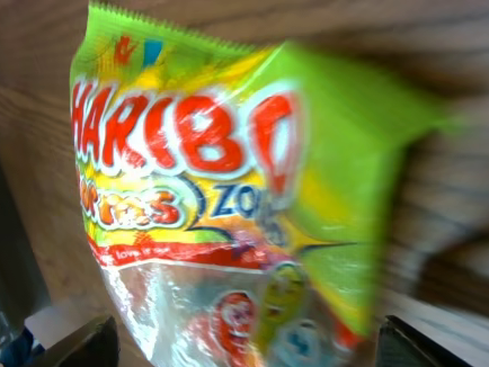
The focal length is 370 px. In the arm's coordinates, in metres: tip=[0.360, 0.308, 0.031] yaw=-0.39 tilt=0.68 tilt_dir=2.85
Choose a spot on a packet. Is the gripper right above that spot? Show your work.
Packet: at (240, 140)
Going straight down, the gripper lands at: (270, 310)
Offset right in the image ≈ -0.015 m
Offset up in the image ≈ 0.046 m
Image right, in the arm's axes = (cos(yaw), sin(yaw)) = (cos(-0.39), sin(-0.39)) = (0.925, -0.380)
Image up, in the arm's axes = (-sin(yaw), cos(yaw)) = (0.380, 0.925)
Move = offset right × image right + offset up × image up = -0.015 × (0.925, -0.380) + 0.046 × (0.380, 0.925) = (0.004, 0.048) m
Target = tip + move = (0.360, 0.308) + (0.004, 0.048) = (0.364, 0.356) m
Distance to move = √(0.004² + 0.048²) = 0.048 m
Lined up (within 0.02 m)? 0.048 ≥ 0.02, so no
